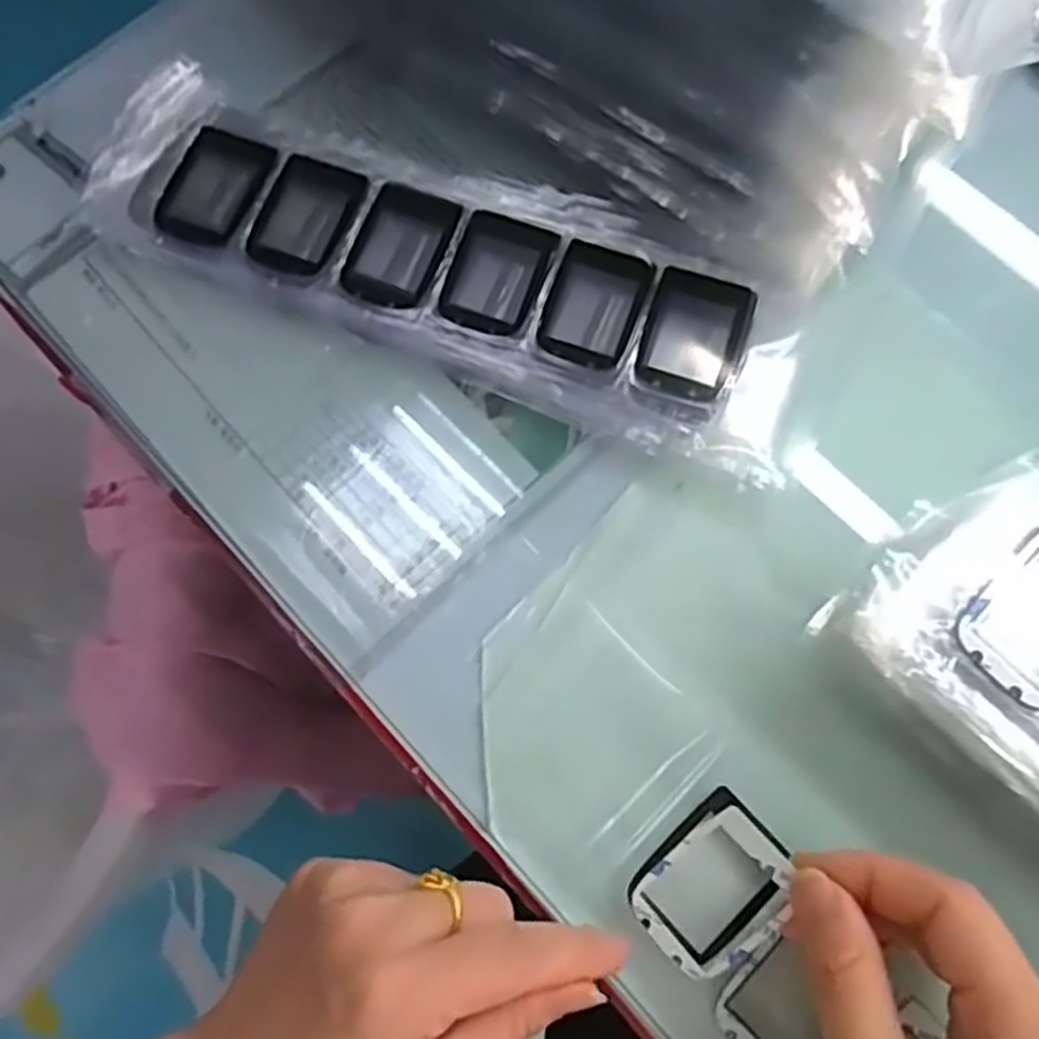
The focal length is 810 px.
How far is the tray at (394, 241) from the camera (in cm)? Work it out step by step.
Edges: (121, 105), (793, 368)
True size ≈ 29.3 cm
Size in pixels = √((793 - 121)² + (368 - 105)²) = 722 px
Distance = focal length × true size / size in pixels = 810 × 29.3 / 722 = 32.9 cm
